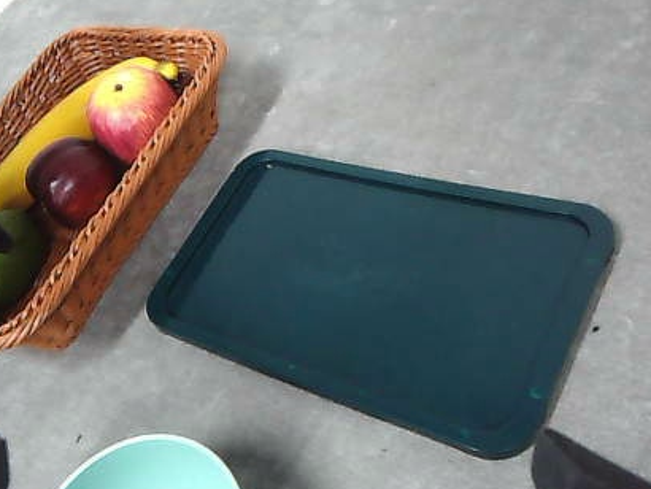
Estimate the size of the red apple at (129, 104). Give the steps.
Real size ≈ 6.9 cm
Edges: (100, 144), (155, 70)
Size in pixels = sqrt((155 - 100)^2 + (144 - 70)^2) = 92 px
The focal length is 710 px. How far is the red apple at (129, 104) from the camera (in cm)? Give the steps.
Depth = focal length * real size / size in pixels = 710 * 6.9 / 92 = 53.2 cm
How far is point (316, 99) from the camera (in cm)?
56.5
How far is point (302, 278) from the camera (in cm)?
46.5
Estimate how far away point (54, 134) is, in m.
0.568
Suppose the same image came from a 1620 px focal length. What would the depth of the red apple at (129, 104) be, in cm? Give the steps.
Depth = focal length * real size / size in pixels = 1620 * 6.9 / 92 = 121.5 cm
